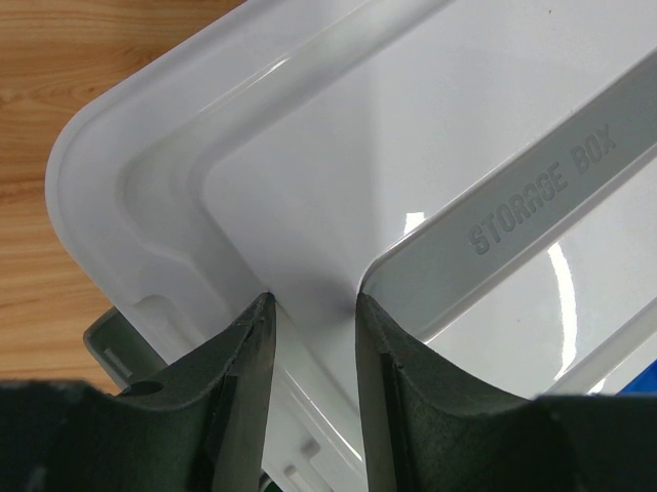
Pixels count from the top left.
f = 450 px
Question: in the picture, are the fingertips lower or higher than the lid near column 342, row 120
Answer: Lower

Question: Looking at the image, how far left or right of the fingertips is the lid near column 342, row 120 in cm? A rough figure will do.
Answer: Right 1 centimetre

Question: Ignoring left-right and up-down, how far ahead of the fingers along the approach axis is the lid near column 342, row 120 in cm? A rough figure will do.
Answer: 4 centimetres

